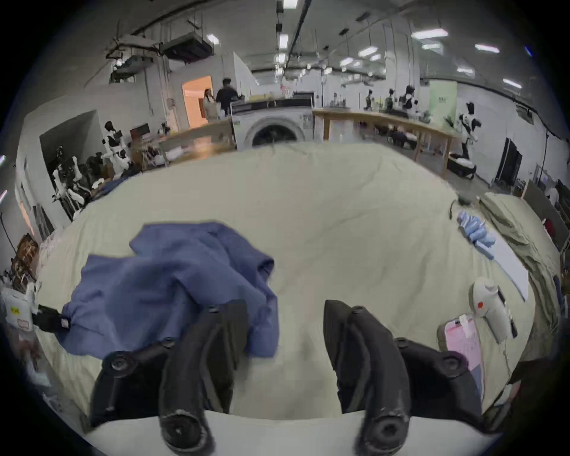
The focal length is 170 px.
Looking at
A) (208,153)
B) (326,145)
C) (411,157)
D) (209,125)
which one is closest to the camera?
(326,145)

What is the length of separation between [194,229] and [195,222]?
66mm

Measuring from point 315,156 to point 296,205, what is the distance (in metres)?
0.346

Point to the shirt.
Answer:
(172, 283)

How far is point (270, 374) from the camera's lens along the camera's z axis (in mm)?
133

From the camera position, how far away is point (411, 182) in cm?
42.8

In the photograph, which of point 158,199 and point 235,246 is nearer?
point 235,246

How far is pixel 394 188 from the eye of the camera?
393 millimetres

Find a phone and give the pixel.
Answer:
[462,343]

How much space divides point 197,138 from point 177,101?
17.990 feet

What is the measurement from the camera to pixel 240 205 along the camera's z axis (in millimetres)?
368

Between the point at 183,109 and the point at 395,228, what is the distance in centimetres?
689.1

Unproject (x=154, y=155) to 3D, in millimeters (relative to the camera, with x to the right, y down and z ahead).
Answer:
(-3001, -1686, 2899)

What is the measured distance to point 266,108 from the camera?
98.5 centimetres

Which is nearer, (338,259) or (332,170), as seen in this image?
(338,259)

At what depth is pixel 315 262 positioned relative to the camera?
24.0 cm

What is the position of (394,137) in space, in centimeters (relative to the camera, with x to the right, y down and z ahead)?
(243.9, -202.9, 290.1)

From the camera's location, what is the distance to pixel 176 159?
1.504 meters

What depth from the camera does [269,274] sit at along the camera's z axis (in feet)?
0.746
